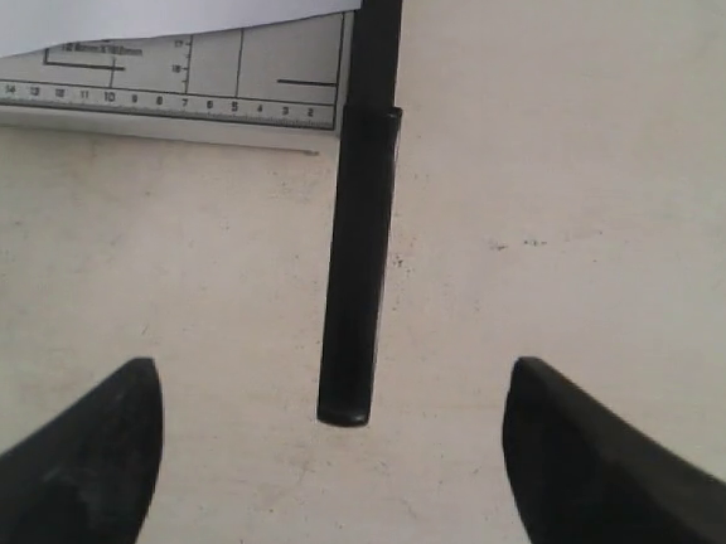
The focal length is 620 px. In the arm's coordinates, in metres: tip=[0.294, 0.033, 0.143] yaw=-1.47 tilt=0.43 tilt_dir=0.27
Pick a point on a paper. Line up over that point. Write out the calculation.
Paper: pixel (0, 6)
Going straight down, the gripper lands at: (350, 349)
Offset right in the picture ≈ -0.146 m
Offset up in the picture ≈ 0.131 m
Picture right, in the arm's axes = (cos(yaw), sin(yaw)) = (cos(-1.47), sin(-1.47)) = (0.101, -0.995)
Picture up, in the arm's axes = (-sin(yaw), cos(yaw)) = (0.995, 0.101)
Move = offset right × picture right + offset up × picture up = -0.146 × (0.101, -0.995) + 0.131 × (0.995, 0.101) = (0.116, 0.159) m
Target = tip + move = (0.294, 0.033) + (0.116, 0.159) = (0.410, 0.192) m
Length of the move = √(0.116² + 0.159²) = 0.197 m
Lined up before moving (within 0.02 m)? 0.197 ≥ 0.02, so no
